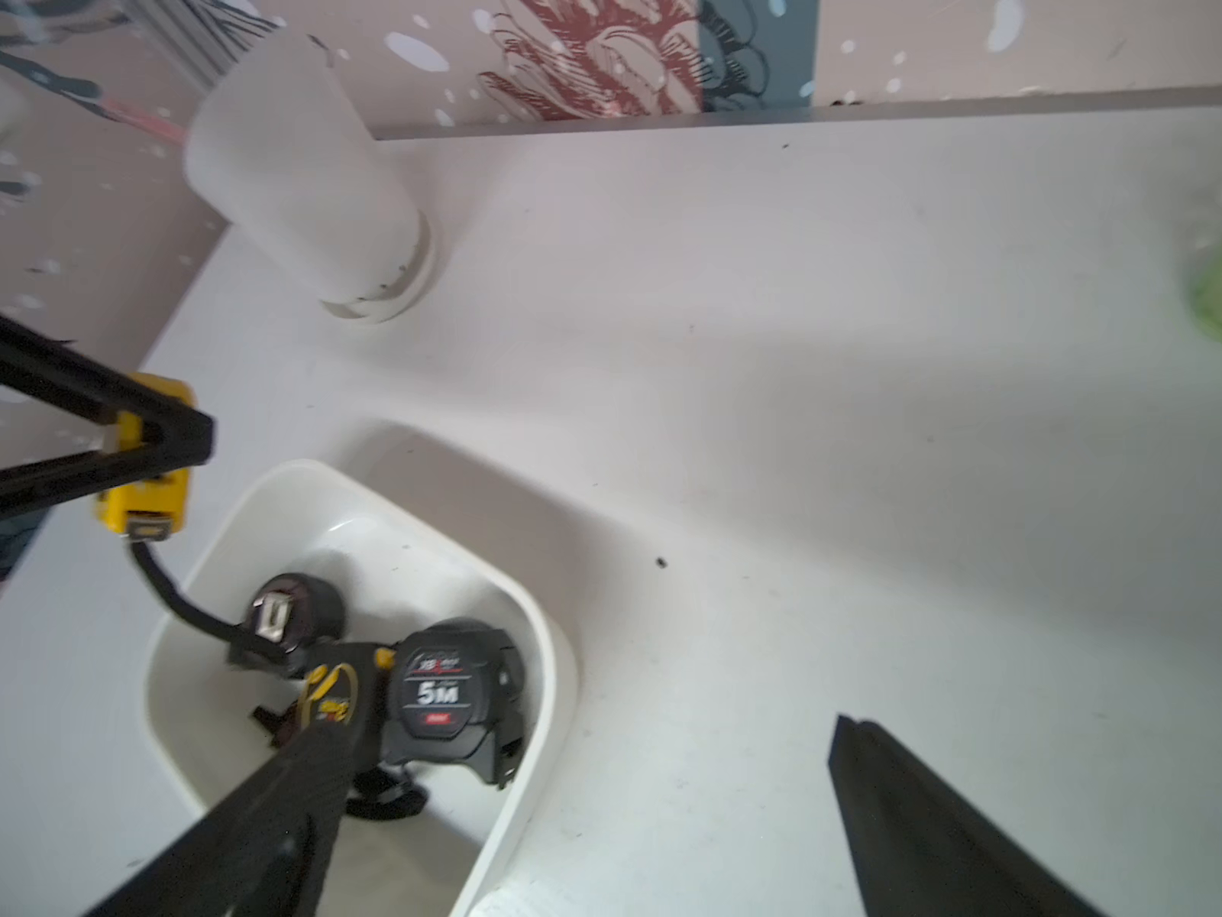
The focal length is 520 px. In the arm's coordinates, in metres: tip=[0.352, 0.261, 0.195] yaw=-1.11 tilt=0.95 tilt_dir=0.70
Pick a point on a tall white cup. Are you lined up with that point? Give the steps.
Tall white cup: at (305, 176)
Spot straight below the gripper: (706, 731)
Error right in the picture ≈ -0.210 m
Error up in the picture ≈ 0.291 m
Picture right, in the arm's axes = (cos(yaw), sin(yaw)) = (cos(-1.11), sin(-1.11)) = (0.445, -0.896)
Picture up, in the arm's axes = (-sin(yaw), cos(yaw)) = (0.896, 0.445)
Move = error right × picture right + error up × picture up = -0.210 × (0.445, -0.896) + 0.291 × (0.896, 0.445) = (0.167, 0.318) m
Goal = tip + move = (0.352, 0.261) + (0.167, 0.318) = (0.519, 0.579) m
Distance to move = √(0.167² + 0.318²) = 0.359 m
Lined up (within 0.02 m)? 0.359 ≥ 0.02, so no
